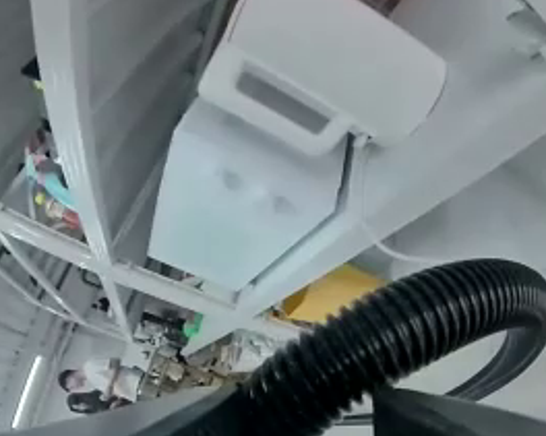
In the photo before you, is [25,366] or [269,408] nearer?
[269,408]

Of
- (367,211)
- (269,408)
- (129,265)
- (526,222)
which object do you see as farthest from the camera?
(129,265)

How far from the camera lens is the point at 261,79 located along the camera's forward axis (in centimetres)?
35.4

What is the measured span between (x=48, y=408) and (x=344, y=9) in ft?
23.367

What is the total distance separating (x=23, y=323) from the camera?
4.038 meters

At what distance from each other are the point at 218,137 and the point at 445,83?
0.917ft

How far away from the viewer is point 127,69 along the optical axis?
1.527 ft

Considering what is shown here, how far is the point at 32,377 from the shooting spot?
12.778ft

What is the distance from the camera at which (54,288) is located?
1398 millimetres

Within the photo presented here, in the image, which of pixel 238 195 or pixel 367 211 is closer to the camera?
pixel 367 211

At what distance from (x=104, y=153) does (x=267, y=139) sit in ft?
1.067

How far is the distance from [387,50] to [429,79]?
5.5 centimetres

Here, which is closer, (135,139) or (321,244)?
(321,244)

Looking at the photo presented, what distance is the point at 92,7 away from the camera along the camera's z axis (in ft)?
0.947

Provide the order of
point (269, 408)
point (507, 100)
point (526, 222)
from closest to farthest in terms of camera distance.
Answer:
1. point (269, 408)
2. point (507, 100)
3. point (526, 222)

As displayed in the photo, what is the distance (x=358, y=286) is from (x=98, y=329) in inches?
94.31

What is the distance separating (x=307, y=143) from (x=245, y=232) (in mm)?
225

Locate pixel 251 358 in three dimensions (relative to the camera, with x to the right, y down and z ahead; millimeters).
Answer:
(-164, 974, 2067)

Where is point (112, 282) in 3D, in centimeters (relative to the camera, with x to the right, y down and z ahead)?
(-48.1, 18.6, 88.8)

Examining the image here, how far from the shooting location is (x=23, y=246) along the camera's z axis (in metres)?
0.966

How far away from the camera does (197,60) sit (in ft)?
2.747

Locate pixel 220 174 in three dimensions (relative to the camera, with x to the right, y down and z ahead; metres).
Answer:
(-0.073, -0.060, 0.432)

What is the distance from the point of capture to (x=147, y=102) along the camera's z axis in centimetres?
65.1
